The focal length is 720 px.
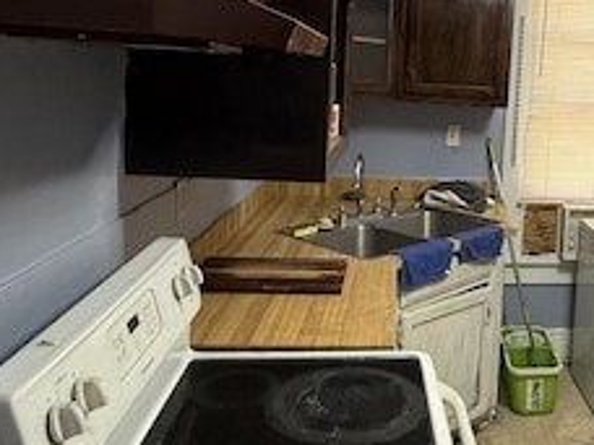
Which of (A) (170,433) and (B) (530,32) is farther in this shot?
(B) (530,32)

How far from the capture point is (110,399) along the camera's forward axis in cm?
111

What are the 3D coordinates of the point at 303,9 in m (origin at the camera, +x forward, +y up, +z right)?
(1.69, 0.50, 0.02)

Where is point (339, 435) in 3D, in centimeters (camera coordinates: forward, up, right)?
(123, -34, 8)

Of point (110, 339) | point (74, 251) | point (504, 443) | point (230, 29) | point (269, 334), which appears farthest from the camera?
point (504, 443)

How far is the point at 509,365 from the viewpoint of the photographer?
10.3ft

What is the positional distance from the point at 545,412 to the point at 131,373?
237 cm

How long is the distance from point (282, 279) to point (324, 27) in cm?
71

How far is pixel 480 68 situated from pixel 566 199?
0.85 m

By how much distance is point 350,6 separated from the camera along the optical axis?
2371 millimetres

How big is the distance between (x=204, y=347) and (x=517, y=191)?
220 cm

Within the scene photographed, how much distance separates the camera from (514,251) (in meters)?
3.44

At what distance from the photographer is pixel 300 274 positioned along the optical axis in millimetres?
2094

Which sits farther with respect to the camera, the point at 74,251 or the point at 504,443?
the point at 504,443

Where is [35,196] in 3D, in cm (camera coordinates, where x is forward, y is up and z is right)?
(124, 5, -37)

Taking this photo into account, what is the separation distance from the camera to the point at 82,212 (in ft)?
4.61

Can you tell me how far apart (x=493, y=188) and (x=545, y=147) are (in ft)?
1.11

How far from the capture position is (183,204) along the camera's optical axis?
2082 mm

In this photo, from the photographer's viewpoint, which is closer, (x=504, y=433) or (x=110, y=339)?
(x=110, y=339)

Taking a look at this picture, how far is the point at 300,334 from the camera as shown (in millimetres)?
1716

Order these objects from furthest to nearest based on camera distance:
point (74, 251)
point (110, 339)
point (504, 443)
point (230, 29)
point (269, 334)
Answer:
point (504, 443), point (269, 334), point (74, 251), point (110, 339), point (230, 29)

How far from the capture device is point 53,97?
1259 mm

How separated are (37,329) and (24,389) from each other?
1.13 ft
